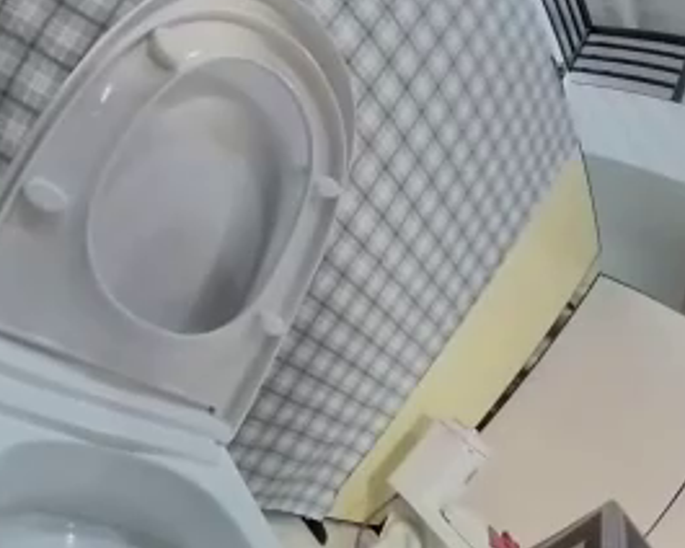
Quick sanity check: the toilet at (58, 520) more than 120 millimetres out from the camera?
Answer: Yes
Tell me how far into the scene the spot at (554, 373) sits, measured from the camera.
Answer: 190.9 centimetres
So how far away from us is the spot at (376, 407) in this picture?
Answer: 123.2 centimetres
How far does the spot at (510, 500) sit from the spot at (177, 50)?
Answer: 202.7 centimetres
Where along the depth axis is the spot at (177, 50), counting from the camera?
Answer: 36.7 centimetres
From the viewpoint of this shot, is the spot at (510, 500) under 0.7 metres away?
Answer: No
